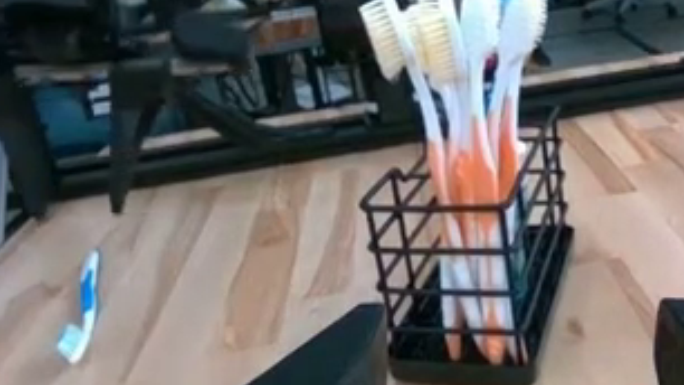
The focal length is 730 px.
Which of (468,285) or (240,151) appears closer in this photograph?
(468,285)

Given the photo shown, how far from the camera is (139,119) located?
41.4 centimetres

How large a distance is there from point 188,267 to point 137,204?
18.3 cm

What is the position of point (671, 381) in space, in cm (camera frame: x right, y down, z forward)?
(4.4, 2.5, 9.1)

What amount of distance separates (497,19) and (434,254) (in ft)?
0.37

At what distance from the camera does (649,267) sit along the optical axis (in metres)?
0.42

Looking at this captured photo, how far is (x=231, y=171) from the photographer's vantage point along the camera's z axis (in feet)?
2.49

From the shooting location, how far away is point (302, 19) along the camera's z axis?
1733 millimetres

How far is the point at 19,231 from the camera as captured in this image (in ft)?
2.38

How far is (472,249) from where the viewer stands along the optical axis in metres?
0.33

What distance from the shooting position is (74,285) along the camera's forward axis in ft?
1.91

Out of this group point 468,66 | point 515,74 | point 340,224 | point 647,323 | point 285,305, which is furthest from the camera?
point 340,224

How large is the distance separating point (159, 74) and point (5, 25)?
2.86 inches

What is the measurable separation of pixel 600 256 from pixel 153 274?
0.33 m

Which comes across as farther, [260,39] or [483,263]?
[260,39]

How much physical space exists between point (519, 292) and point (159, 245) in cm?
36.0

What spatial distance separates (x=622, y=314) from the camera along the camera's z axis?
15.23 inches

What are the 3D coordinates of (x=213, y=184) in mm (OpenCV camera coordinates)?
(-121, -7, 736)

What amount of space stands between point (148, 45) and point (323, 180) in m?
0.30

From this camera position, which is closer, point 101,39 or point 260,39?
point 101,39

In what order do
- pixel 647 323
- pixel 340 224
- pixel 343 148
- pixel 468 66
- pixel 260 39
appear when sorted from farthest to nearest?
pixel 260 39 > pixel 343 148 > pixel 340 224 > pixel 647 323 > pixel 468 66

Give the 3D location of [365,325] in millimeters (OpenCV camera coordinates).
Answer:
(3, 18, 97)

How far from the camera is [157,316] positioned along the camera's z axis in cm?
50.7
